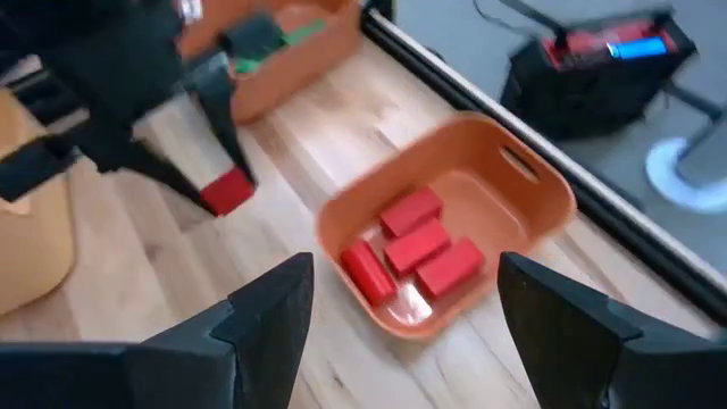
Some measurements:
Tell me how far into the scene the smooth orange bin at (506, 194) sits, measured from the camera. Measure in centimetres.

39 centimetres

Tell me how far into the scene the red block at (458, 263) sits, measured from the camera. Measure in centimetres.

34 centimetres

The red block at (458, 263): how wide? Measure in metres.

0.03 metres

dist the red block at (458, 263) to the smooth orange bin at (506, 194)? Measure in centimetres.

10 centimetres

